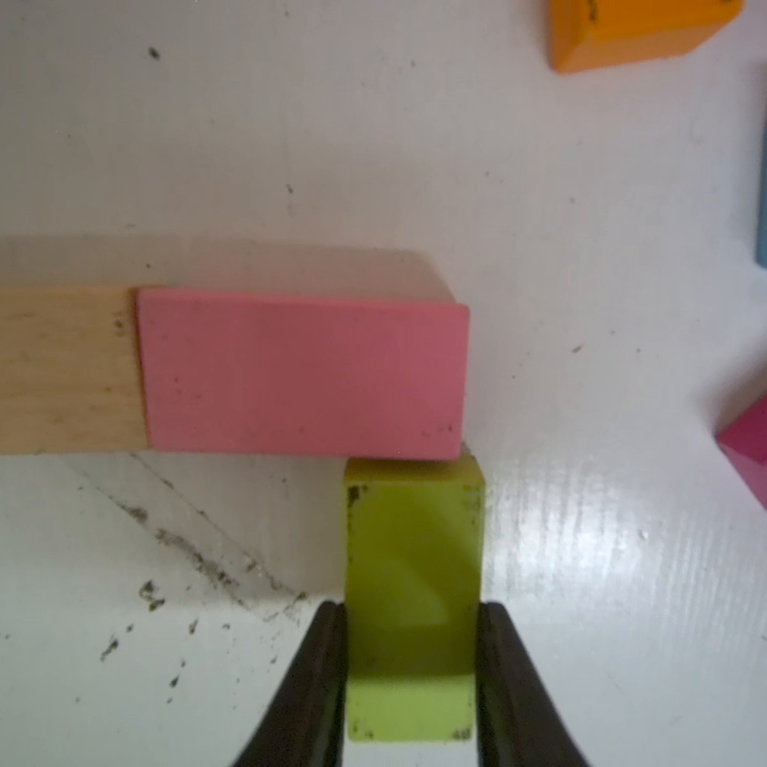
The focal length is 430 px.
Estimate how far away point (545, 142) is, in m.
0.085
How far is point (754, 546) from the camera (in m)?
0.107
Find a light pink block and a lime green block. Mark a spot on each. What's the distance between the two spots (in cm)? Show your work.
Light pink block: pixel (267, 374), depth ≈ 7.9 cm
Lime green block: pixel (411, 504), depth ≈ 8.3 cm
Gap in the image plane ≈ 3.6 cm
Depth gap = 8.3 - 7.9 = 0.4 cm
Straight-line distance = sqrt(gap in the image plane^2 + depth gap^2) = sqrt(3.6^2 + 0.4^2) = 3.6 cm
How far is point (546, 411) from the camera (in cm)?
9.7
